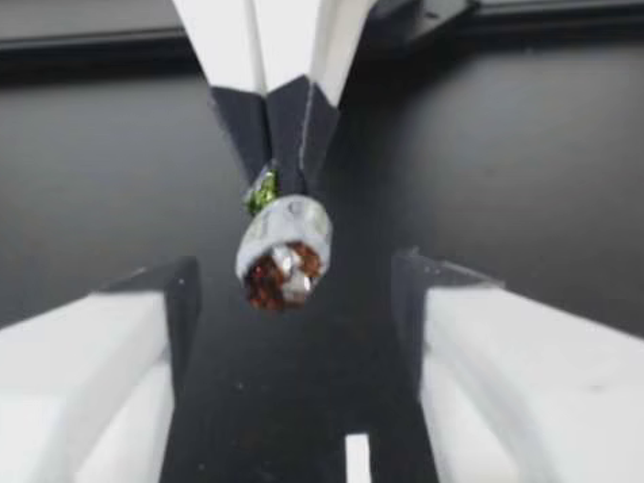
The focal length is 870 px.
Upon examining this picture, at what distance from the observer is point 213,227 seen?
47.6cm

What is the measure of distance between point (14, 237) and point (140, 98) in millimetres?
147

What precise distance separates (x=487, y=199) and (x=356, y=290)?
9.8 centimetres

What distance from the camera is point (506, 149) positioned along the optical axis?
0.508m

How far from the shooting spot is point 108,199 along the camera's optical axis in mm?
504

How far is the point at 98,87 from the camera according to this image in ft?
1.967

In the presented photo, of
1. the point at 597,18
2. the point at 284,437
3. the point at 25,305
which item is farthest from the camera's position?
the point at 597,18

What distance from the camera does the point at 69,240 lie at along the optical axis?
0.479 metres

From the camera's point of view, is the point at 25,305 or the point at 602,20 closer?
the point at 25,305

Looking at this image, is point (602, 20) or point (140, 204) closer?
point (140, 204)

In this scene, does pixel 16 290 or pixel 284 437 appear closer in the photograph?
pixel 284 437

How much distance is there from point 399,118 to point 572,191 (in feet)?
0.397

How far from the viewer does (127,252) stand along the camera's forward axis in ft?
1.534

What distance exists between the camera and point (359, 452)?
0.361 meters

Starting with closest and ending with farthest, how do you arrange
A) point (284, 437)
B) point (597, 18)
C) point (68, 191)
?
point (284, 437)
point (68, 191)
point (597, 18)

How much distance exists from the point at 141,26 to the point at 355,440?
0.416 m

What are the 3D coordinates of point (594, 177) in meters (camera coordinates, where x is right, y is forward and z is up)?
(0.152, 0.482, 0.035)

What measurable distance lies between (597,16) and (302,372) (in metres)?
0.358

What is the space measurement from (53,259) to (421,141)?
0.734 feet

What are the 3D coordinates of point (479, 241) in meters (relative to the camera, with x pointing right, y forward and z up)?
(0.082, 0.451, 0.000)

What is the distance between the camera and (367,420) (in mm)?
373

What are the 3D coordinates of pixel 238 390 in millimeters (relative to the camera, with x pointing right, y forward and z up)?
(-38, 391, -67)

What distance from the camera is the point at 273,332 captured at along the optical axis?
41.5 cm
